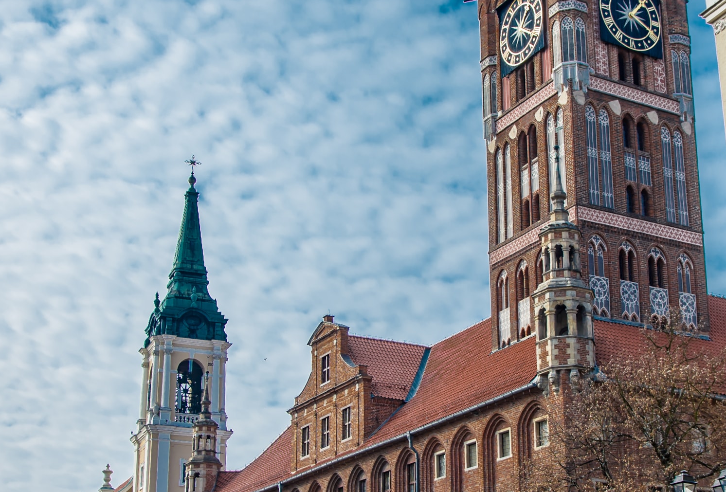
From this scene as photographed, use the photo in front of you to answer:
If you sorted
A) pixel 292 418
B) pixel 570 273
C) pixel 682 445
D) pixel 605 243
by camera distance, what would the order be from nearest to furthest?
pixel 682 445
pixel 570 273
pixel 605 243
pixel 292 418

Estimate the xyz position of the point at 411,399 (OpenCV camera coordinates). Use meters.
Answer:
(2.41, 7.54, 56.87)

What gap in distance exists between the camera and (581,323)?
1704 inches

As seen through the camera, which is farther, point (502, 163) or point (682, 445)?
point (502, 163)

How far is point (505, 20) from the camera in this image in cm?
6249

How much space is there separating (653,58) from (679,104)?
2836mm

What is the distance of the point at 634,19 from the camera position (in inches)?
2335

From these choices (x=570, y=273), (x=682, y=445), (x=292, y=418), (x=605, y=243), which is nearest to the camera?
(x=682, y=445)

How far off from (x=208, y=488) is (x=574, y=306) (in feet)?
129

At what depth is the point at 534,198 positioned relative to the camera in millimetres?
56273

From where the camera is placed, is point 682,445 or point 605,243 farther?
point 605,243

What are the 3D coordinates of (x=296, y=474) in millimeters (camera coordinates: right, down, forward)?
(-3467, 11986, 60925)

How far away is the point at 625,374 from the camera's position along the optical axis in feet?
107

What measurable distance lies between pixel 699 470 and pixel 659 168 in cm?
2399

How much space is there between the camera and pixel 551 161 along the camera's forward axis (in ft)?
180

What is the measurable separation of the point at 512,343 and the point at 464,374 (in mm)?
2613

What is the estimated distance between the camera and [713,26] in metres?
22.1

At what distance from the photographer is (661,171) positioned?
185 ft

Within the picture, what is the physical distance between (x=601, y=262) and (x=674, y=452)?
22744 mm

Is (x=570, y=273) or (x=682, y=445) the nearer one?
(x=682, y=445)

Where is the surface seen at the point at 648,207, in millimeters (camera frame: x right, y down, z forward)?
(13820, -1895, 55580)

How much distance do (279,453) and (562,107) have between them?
27.7 meters

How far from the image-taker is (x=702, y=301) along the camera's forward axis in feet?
178
